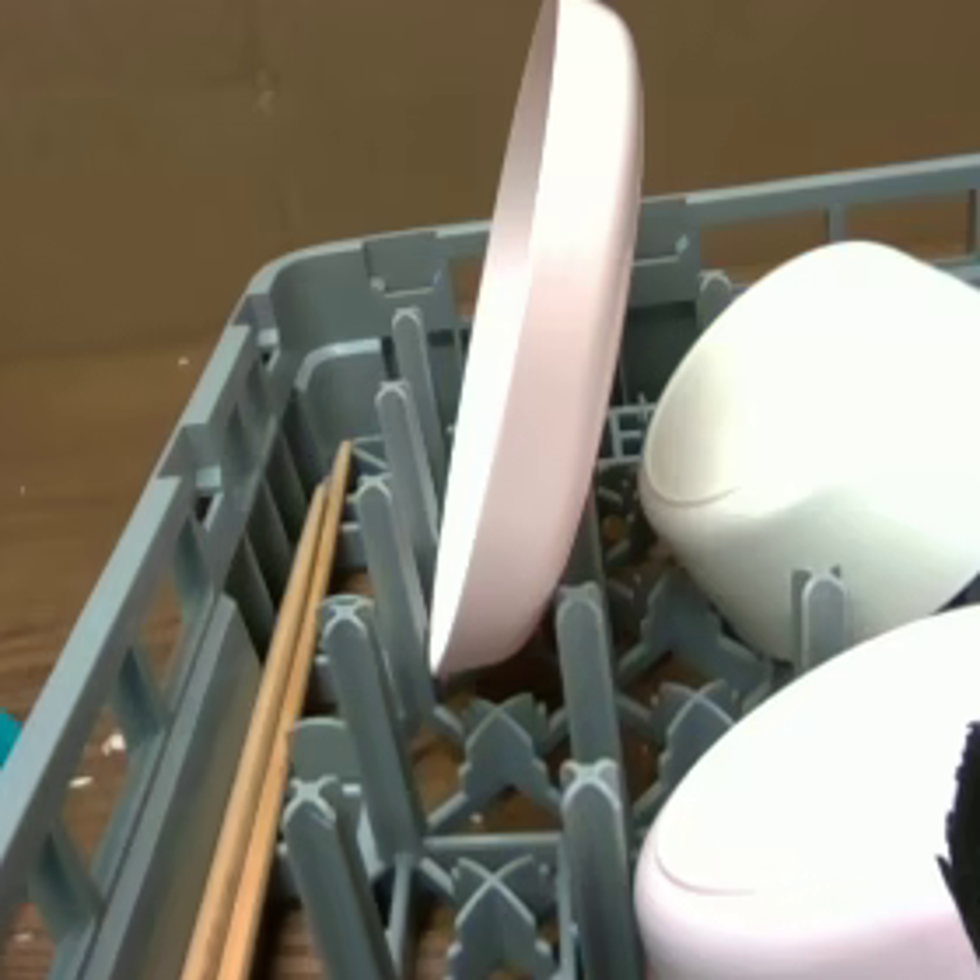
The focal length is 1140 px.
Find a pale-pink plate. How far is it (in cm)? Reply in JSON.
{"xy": [565, 218], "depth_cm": 22.2}
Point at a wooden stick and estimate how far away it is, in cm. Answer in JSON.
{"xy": [253, 880], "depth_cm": 27.9}
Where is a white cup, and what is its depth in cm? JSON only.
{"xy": [859, 421], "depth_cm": 26.8}
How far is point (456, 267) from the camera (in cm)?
45.3
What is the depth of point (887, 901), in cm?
15.2
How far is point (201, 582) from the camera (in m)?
0.317
